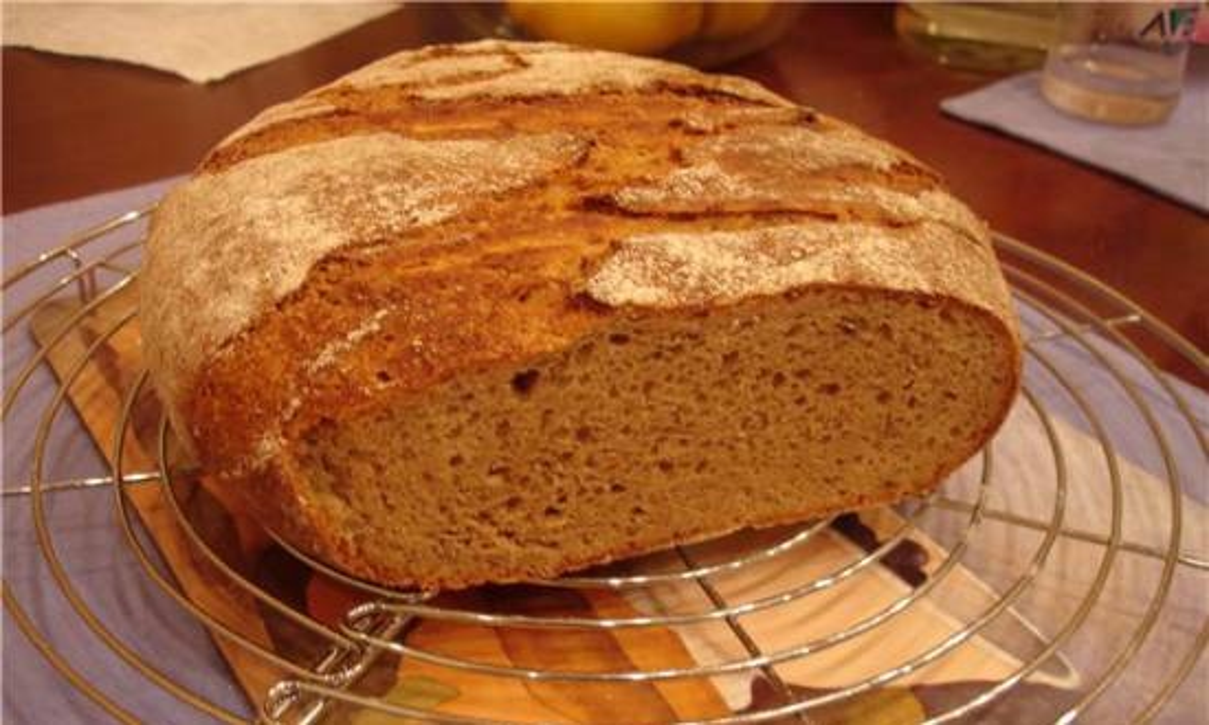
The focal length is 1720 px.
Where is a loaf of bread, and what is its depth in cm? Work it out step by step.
Position in the image: (563, 313)
Endpoints: (141, 313), (1012, 319)
Size in the image = √((1012 − 141)² + (319 − 313)²) = 871 px
Actual size ≈ 22.0 cm
Distance from the camera = focal length × actual size / size in the image = 1720 × 22.0 / 871 = 43.4 cm
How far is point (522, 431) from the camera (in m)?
0.423
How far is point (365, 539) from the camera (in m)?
0.427
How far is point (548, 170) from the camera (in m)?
0.452
